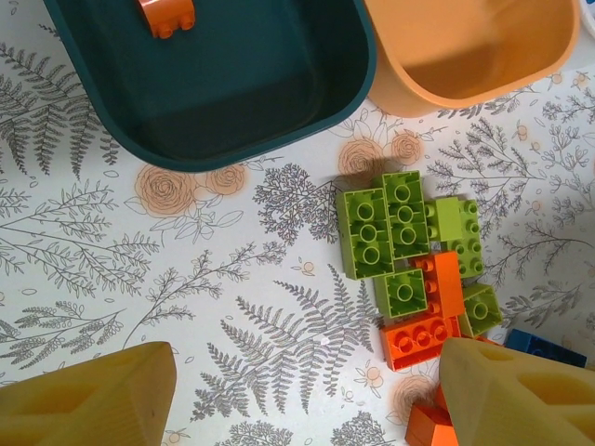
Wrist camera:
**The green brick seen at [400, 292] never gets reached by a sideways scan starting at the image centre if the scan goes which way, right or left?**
left

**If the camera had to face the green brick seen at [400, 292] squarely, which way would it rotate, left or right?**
right

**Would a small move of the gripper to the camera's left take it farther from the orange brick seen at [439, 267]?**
yes

